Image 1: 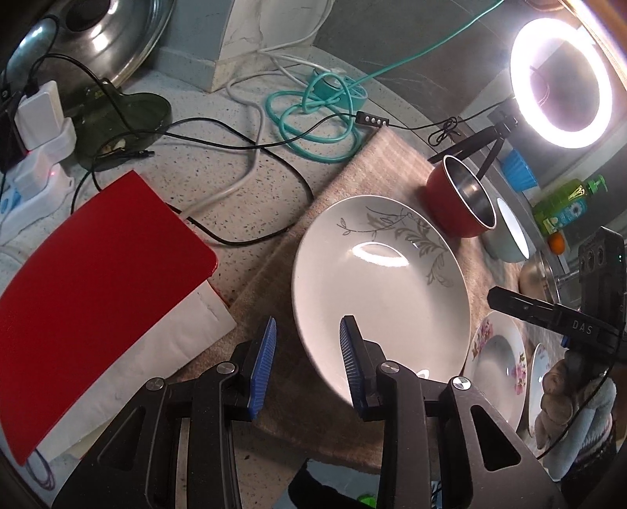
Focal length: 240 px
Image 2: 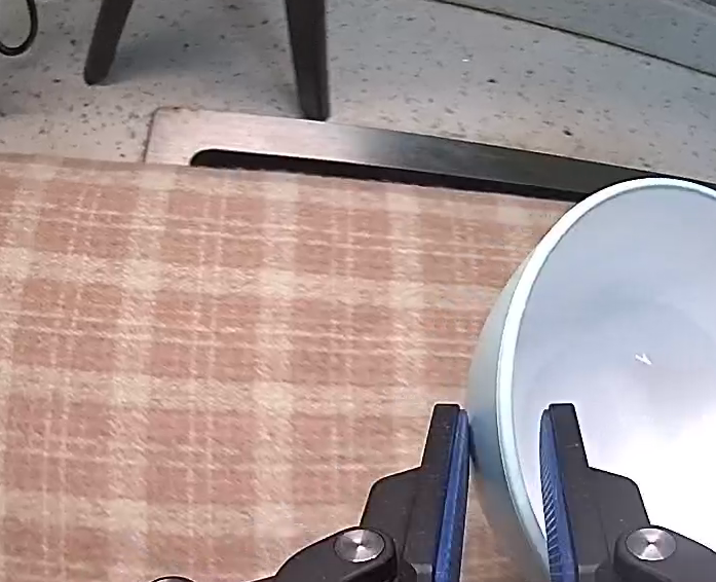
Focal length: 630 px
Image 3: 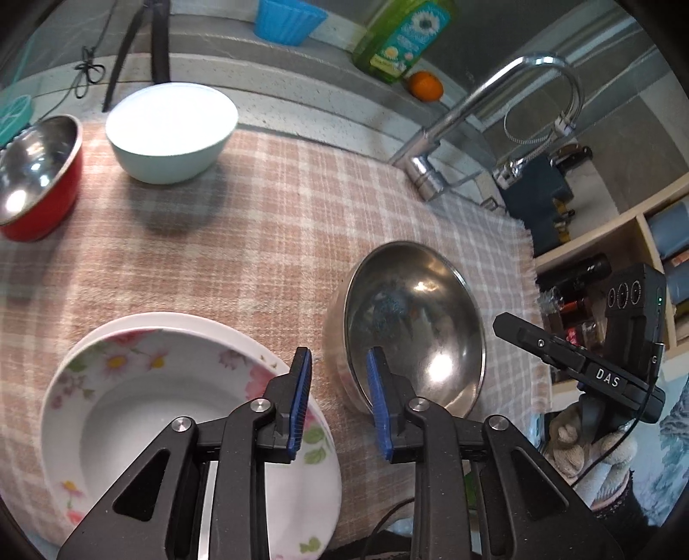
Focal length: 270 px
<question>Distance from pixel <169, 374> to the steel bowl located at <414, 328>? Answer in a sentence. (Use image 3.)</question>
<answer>They're about 17.3 cm apart.</answer>
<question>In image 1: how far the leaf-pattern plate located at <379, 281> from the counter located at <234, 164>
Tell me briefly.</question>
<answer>Looks like 18.3 cm.</answer>
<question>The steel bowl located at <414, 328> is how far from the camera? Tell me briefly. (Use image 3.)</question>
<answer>19.9 cm.</answer>
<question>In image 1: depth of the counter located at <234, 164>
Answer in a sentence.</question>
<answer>It's about 22.7 cm away.</answer>
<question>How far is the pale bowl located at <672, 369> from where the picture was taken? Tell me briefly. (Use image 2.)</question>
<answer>14.8 cm from the camera.</answer>
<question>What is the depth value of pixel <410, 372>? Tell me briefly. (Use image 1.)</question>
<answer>Depth: 7.2 cm.</answer>
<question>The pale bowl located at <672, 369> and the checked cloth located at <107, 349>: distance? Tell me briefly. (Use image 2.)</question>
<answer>Approximately 16.9 cm.</answer>
